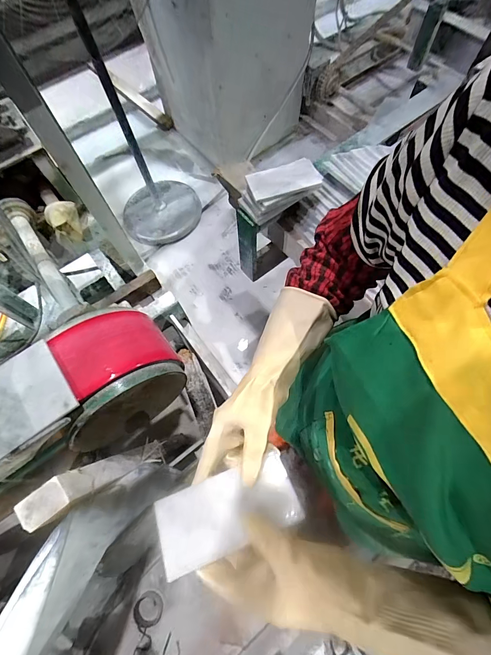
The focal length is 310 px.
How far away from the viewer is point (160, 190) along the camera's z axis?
165.0cm

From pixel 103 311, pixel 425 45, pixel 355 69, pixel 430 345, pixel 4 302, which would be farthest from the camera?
pixel 355 69

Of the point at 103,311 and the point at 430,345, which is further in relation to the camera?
the point at 103,311

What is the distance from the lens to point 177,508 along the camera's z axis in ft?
1.12

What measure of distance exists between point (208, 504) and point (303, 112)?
188.2 centimetres

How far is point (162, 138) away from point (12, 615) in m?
2.02

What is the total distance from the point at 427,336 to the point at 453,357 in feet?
0.07

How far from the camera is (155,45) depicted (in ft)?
4.66

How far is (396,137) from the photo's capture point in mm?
758

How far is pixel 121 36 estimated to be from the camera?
150.4 cm

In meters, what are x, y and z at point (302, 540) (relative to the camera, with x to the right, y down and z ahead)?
(0.058, 0.217, 0.316)

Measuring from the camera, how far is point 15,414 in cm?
51.7

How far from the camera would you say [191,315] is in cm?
142.1

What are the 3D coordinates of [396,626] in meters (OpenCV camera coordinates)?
(0.126, 0.250, 0.260)

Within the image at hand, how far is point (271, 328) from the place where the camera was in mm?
388

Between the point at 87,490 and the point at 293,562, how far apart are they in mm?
405

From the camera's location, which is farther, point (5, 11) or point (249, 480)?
point (5, 11)

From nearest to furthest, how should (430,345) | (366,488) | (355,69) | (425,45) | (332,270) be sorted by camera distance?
(430,345)
(366,488)
(332,270)
(425,45)
(355,69)

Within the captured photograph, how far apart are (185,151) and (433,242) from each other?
6.454 ft

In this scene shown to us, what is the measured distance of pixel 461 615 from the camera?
0.846 ft

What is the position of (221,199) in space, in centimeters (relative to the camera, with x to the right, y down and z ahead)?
(-12.5, -66.8, 161.5)

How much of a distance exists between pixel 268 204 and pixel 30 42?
109.9 cm

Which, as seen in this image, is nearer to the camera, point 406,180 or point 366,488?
point 406,180
